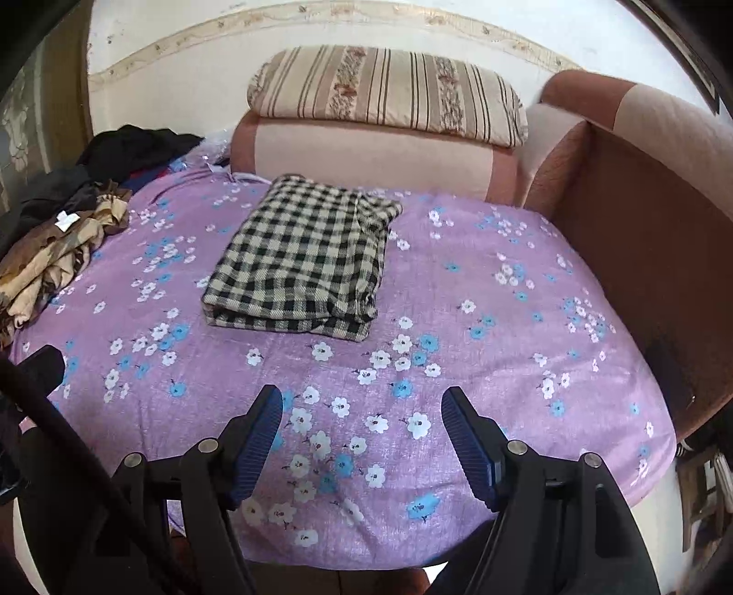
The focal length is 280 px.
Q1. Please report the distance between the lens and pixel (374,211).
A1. 443 millimeters

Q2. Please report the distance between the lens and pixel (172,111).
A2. 709 millimeters

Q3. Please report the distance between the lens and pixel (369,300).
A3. 335 millimeters

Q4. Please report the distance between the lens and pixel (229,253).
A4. 347 millimeters

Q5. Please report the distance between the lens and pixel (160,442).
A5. 213 millimeters

